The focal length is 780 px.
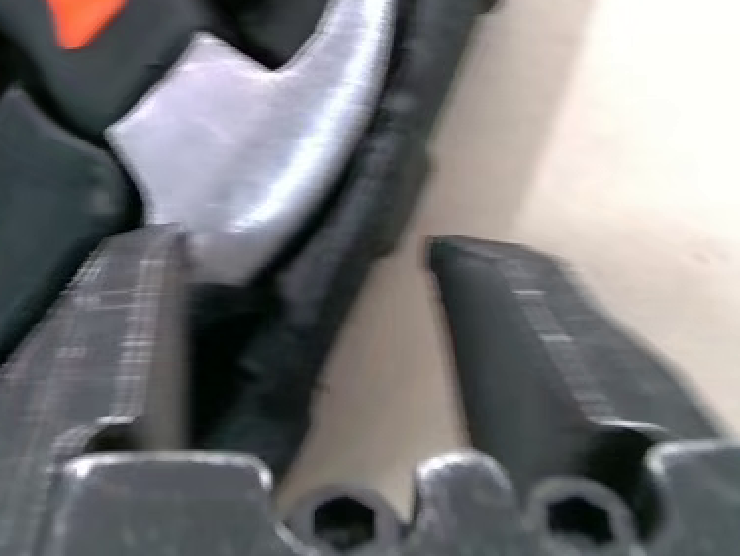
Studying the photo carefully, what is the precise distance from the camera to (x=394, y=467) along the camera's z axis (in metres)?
0.13

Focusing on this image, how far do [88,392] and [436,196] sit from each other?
89 mm

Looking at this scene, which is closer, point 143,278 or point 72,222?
point 143,278

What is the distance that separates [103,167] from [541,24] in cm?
7.9

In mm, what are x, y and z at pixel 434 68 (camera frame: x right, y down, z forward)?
(9, -30, 112)

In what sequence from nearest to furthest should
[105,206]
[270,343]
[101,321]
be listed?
[101,321], [270,343], [105,206]

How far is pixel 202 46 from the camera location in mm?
124

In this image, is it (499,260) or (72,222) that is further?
(72,222)

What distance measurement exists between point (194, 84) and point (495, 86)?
0.172 ft

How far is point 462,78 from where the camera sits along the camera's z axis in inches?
5.57

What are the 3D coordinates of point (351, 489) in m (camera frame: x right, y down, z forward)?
(-0.001, 0.014, 0.053)

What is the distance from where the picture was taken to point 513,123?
0.14 m

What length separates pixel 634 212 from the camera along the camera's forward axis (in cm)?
12.9

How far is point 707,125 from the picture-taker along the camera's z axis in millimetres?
130

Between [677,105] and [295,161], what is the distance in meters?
0.06

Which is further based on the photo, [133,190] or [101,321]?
[133,190]

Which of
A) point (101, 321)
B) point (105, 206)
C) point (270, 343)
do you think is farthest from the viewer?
point (105, 206)

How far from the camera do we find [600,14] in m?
0.14

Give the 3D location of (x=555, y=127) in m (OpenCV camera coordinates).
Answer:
(0.030, -0.025, 0.135)

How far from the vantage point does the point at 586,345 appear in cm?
7.0

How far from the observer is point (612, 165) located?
0.13 meters

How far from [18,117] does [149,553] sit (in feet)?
0.36

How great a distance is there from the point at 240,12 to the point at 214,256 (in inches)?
1.86
